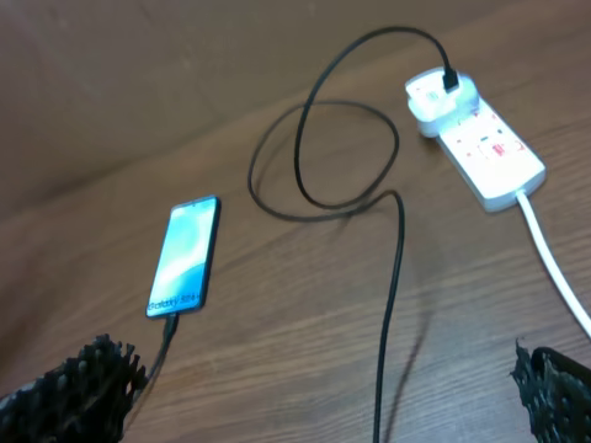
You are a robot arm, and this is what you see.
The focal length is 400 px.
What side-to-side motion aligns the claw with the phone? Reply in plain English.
The lateral offset of the phone from the gripper fingertips is 7.1 in left.
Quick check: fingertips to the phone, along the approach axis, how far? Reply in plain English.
For the fingertips to be even with the phone, the arm must advance 12.4 in.
